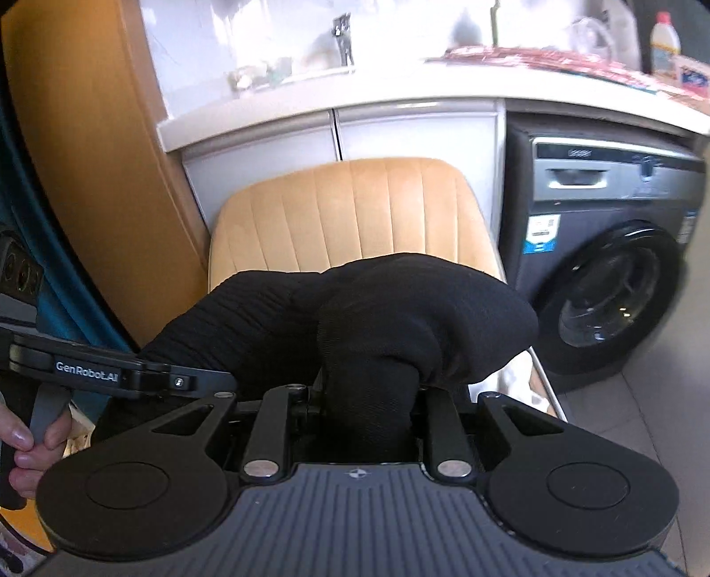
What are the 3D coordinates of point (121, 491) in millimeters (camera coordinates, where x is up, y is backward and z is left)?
(-36, -41, 44)

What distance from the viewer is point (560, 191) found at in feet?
1.550

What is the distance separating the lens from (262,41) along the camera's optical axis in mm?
672

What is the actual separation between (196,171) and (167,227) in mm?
104

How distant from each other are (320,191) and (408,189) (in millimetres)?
131

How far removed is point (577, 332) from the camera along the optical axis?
0.670m

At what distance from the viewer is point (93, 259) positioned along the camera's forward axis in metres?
0.455

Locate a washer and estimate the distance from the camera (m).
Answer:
(613,284), 0.627 m

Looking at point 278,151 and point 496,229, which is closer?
point 278,151

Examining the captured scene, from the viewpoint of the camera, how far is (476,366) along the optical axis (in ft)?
0.344

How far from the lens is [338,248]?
490mm

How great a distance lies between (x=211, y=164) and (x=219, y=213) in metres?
0.086

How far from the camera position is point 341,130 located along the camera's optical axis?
0.460 metres

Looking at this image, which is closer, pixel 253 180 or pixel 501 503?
pixel 501 503

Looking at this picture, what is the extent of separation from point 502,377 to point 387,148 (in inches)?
14.65

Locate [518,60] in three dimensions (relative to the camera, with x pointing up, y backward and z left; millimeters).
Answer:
(459, -464, -310)

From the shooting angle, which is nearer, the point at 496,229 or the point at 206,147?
the point at 206,147

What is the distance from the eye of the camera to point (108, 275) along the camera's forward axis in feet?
1.583
